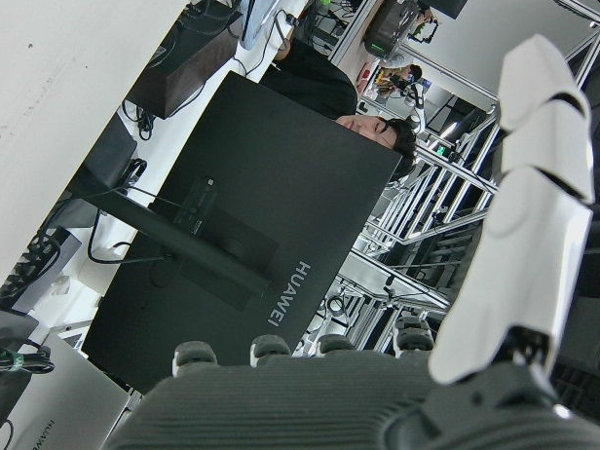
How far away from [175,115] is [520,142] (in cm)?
86.3

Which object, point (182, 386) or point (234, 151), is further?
point (234, 151)

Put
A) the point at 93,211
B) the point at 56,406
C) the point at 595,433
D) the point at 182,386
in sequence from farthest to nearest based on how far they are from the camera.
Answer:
the point at 56,406 > the point at 93,211 > the point at 182,386 > the point at 595,433

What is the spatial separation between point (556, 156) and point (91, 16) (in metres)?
0.45

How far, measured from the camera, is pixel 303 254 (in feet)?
2.27

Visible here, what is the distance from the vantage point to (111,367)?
0.75 meters

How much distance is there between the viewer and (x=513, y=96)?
111mm

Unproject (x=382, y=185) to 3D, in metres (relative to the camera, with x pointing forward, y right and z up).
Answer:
(0.686, 0.125, 0.060)

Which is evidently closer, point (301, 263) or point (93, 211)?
point (301, 263)

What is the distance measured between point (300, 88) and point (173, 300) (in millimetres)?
1092

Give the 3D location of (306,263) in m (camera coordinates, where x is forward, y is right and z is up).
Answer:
(0.692, 0.010, -0.059)

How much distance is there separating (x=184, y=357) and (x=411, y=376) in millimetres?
85

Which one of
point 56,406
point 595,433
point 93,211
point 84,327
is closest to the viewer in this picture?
point 595,433

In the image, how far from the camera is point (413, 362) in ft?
0.36

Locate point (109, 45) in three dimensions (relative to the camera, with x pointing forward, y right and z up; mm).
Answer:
(468, -197, 186)

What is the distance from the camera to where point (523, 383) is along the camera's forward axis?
3.09 inches

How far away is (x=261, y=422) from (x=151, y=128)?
753 mm

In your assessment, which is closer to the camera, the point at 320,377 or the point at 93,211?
the point at 320,377

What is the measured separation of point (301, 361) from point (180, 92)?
645 mm

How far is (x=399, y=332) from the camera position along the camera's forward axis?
0.19 m

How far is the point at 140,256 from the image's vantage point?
0.74m

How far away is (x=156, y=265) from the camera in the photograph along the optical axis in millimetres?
727

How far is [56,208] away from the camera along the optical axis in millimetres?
651
